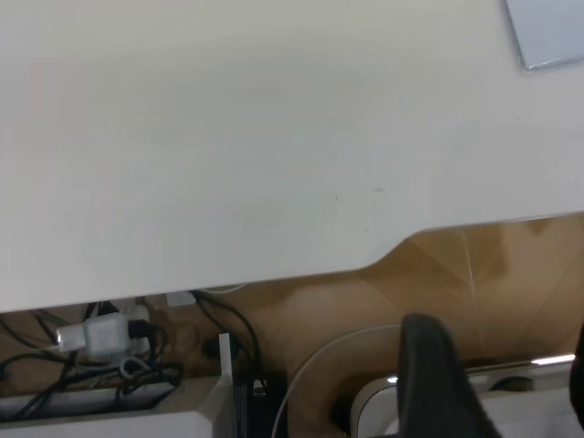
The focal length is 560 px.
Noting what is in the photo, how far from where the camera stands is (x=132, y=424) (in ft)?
2.670

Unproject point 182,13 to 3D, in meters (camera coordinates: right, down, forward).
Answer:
(-0.093, -0.172, 0.456)

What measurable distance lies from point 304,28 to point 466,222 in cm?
20.4

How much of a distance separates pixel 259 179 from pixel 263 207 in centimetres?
2.3

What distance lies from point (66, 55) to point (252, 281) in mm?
233

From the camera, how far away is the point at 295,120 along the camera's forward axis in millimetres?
449

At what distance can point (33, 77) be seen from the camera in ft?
1.463

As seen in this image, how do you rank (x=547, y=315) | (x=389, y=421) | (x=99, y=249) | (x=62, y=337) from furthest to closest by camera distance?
(x=547, y=315) > (x=62, y=337) > (x=389, y=421) > (x=99, y=249)

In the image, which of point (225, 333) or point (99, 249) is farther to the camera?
point (225, 333)

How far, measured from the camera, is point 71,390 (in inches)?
44.90

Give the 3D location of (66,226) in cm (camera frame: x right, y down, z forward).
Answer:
(-17.8, 0.1, 43.2)

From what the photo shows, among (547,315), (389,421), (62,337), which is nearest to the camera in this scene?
(389,421)

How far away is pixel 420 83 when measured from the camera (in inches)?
17.92

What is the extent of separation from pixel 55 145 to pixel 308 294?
2.921ft

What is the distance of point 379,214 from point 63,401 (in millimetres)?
913

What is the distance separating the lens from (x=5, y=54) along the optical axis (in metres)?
0.447

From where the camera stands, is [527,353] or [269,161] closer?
[269,161]

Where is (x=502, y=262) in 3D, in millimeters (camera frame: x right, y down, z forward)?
(472, 85, 1302)

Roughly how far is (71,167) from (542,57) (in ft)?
1.269

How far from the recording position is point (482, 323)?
1288 millimetres

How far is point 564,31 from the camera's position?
18.23 inches

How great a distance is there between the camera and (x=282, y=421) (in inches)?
48.70
